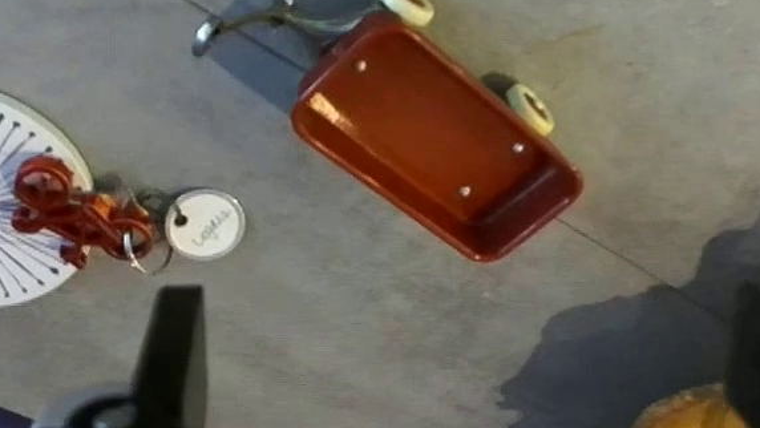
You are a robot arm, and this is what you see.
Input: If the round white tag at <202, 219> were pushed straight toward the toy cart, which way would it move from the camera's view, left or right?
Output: right
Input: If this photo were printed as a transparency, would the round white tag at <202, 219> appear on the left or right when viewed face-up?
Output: left
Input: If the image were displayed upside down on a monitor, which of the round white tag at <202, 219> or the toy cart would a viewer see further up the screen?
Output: the round white tag
